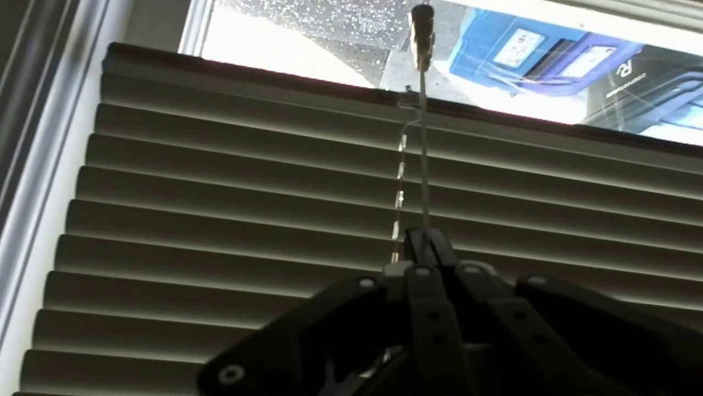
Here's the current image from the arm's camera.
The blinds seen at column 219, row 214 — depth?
22.5 cm
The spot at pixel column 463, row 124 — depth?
26.5 cm
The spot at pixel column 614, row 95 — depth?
203.0 cm
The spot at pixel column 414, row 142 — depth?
25.6 cm
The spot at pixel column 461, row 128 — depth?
26.4 cm
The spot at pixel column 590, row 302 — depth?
10.9 cm
